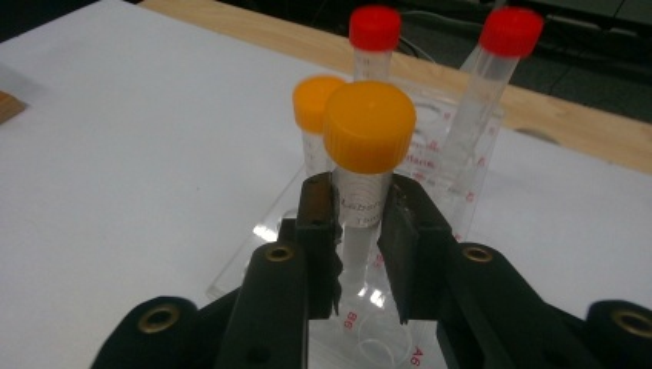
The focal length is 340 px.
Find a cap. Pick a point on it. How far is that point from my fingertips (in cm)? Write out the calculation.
Where the fingertips would meet: pixel (351, 203), depth ≈ 11.2 cm
Cap: pixel (374, 25), depth ≈ 13.3 cm
Forward = object depth - fingertip depth = 13.3 - 11.2 = 2.1 cm
Right of the fingertips ≈ 1.1 cm
Down from the fingertips ≈ -7.0 cm
Total distance = sqrt(forward^2 + right^2 + down^2) = sqrt(2.1^2 + 1.1^2 + (-7.0)^2) = 7.4 cm
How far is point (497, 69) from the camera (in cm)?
14.2
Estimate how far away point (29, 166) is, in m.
0.258
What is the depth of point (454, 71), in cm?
36.7
